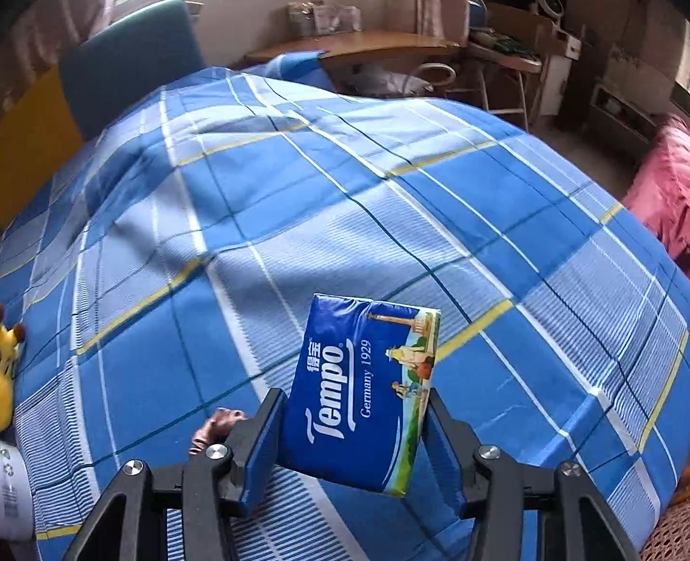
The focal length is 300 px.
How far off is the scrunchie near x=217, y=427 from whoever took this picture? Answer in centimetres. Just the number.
14.2
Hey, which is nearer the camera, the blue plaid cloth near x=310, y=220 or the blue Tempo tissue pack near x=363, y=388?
blue Tempo tissue pack
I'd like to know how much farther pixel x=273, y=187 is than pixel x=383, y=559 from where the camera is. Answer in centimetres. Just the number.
17.4
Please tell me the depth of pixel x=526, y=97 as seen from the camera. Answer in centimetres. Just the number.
122.3
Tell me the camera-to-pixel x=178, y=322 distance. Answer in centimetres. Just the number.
19.7
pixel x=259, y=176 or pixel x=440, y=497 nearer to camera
pixel x=440, y=497
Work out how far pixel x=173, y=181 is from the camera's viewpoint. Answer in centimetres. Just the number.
28.0
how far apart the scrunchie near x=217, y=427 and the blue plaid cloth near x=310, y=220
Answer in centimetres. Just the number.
17.0
